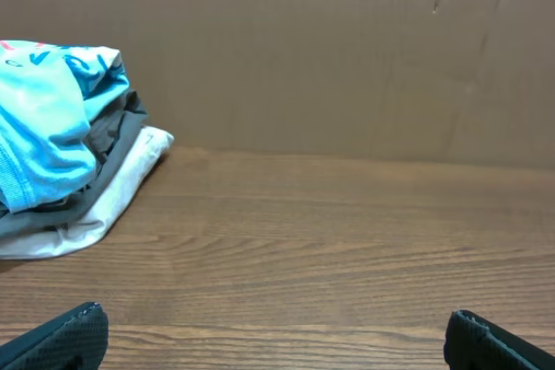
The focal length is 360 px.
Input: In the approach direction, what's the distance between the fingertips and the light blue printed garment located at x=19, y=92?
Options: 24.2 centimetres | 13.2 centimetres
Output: 24.2 centimetres
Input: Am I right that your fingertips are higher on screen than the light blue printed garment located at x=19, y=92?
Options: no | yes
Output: no
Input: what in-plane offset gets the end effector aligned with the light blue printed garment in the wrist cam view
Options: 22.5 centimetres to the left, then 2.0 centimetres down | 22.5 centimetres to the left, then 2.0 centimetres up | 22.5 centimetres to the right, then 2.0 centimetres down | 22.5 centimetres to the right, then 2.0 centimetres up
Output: 22.5 centimetres to the left, then 2.0 centimetres up
